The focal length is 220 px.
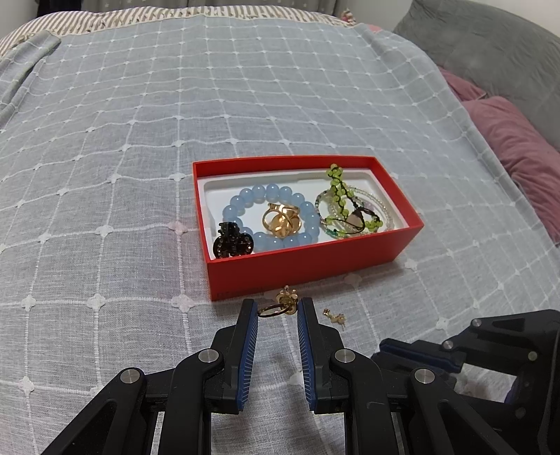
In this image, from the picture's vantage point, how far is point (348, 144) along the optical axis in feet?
1.23

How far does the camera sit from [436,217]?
0.996 feet

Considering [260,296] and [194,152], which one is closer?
[260,296]

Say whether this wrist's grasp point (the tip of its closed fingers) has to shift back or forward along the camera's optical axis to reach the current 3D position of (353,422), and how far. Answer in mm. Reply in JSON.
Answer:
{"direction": "back", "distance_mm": 77}

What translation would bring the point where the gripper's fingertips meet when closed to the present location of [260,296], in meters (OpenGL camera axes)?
(-0.015, -0.013, -0.065)

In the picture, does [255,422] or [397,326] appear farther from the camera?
[397,326]

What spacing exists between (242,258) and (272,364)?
0.08 meters

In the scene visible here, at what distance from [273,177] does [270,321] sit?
0.392 feet

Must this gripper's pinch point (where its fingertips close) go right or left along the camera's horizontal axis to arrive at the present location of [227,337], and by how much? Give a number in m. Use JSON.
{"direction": "left", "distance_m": 0.020}

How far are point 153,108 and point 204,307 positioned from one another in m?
0.35

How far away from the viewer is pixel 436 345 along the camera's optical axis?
13.4 centimetres

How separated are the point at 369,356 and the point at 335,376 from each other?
0.13 meters

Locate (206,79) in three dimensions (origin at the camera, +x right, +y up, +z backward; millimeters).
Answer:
(-161, 339, -468)

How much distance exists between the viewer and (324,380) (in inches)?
2.76

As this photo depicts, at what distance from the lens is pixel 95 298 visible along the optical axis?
0.519ft

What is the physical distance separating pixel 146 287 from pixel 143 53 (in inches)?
26.63

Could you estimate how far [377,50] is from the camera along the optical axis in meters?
0.60

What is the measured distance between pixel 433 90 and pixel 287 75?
0.40 meters

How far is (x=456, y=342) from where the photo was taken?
0.12 meters

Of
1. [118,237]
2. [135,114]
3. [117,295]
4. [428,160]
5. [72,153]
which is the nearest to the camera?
[117,295]

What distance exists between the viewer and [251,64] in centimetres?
53.6

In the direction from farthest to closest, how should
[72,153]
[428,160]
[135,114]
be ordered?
[428,160]
[135,114]
[72,153]

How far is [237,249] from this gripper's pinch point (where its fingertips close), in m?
0.05

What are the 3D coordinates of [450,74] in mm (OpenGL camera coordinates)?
(751, 707, -773)

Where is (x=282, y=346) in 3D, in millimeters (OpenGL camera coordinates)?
(2, -80, -173)

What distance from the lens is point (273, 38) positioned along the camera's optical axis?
0.58 metres

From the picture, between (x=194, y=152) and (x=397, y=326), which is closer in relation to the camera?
(x=397, y=326)
